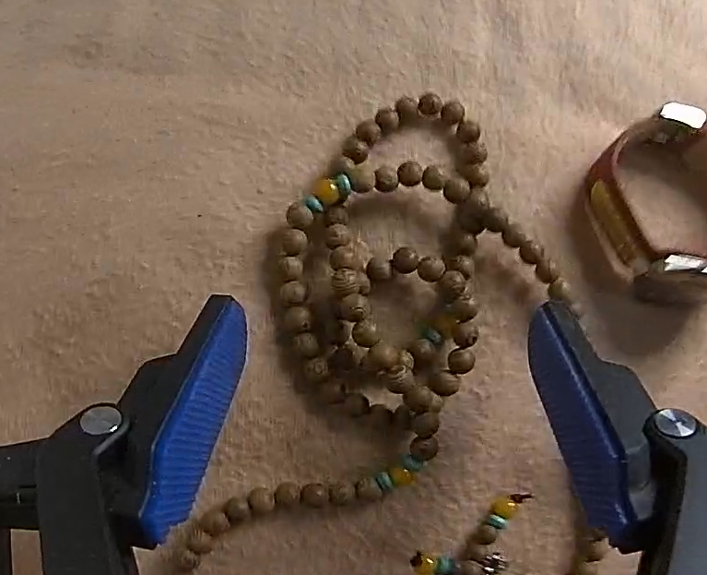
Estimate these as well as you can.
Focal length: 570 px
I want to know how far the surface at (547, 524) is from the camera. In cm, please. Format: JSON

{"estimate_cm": 14.1}

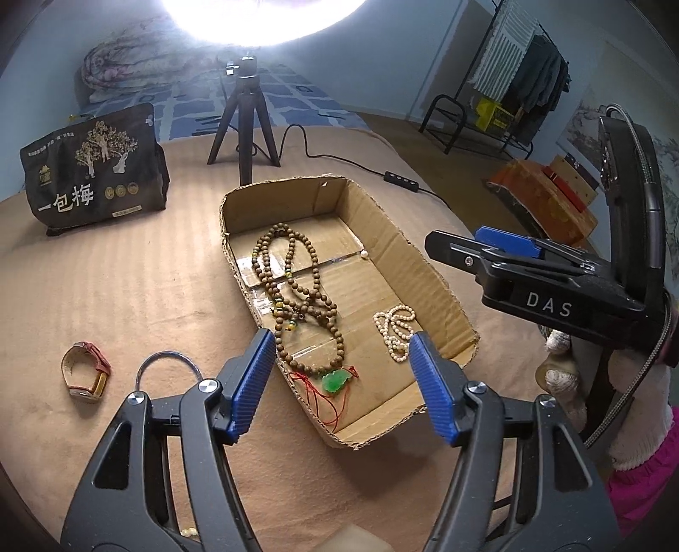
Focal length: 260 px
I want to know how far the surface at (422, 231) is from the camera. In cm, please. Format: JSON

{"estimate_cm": 39.8}

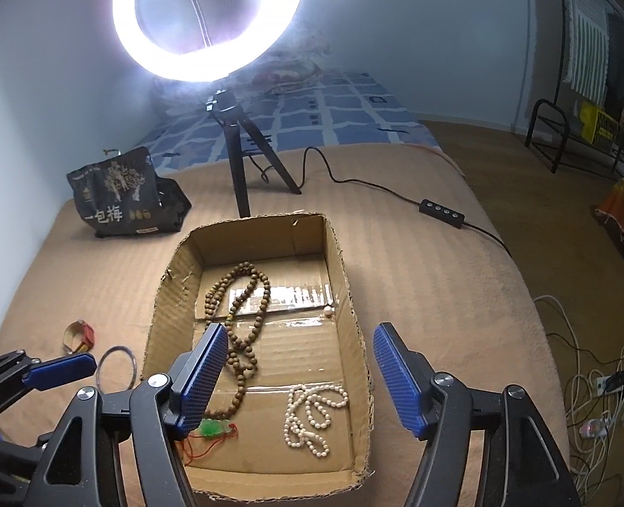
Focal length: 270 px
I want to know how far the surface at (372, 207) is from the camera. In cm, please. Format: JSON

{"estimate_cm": 38.8}

